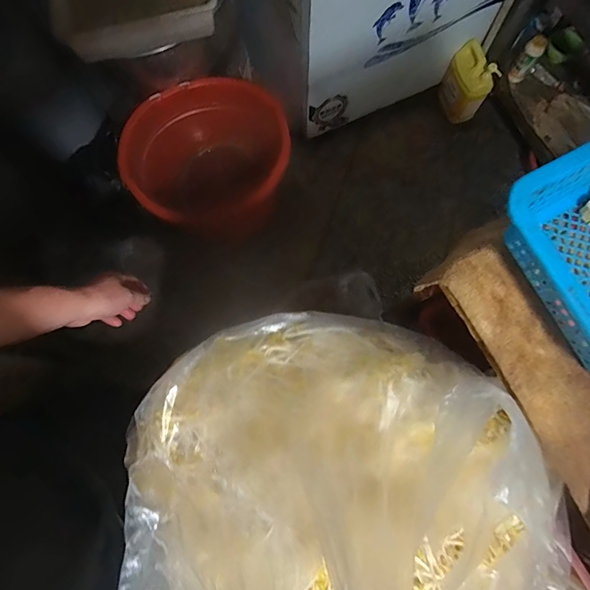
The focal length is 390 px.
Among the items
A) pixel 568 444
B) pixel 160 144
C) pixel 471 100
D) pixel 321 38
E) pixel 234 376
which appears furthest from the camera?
pixel 471 100

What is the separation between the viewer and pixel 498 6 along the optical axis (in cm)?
120.3

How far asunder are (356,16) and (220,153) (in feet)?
1.857

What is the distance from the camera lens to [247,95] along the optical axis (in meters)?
1.145

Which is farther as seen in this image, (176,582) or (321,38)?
(321,38)

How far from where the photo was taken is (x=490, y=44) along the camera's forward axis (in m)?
1.303

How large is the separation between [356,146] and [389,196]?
9.18 inches

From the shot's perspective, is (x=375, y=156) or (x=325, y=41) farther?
(x=375, y=156)

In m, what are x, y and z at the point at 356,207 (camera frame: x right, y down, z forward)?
(0.239, -0.343, 1.513)

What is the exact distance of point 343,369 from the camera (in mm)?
421

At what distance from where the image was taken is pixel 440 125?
1482 mm

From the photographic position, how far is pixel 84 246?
132.9 centimetres

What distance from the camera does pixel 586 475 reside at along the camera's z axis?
314 millimetres

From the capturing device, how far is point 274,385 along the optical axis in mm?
429

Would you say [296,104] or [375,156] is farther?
[375,156]

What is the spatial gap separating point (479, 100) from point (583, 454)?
139.7 cm

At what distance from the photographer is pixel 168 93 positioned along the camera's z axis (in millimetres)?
1063

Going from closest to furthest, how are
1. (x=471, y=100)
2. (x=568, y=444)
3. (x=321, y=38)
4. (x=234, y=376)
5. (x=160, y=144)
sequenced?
(x=568, y=444)
(x=234, y=376)
(x=321, y=38)
(x=160, y=144)
(x=471, y=100)

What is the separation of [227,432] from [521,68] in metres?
1.494

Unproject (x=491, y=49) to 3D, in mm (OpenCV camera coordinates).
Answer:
(661, -827, 1301)

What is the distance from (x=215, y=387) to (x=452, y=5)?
1.297 m

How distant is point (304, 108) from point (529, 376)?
1.178m

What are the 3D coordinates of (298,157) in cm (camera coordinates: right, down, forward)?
(1.5, -51.1, 143.4)
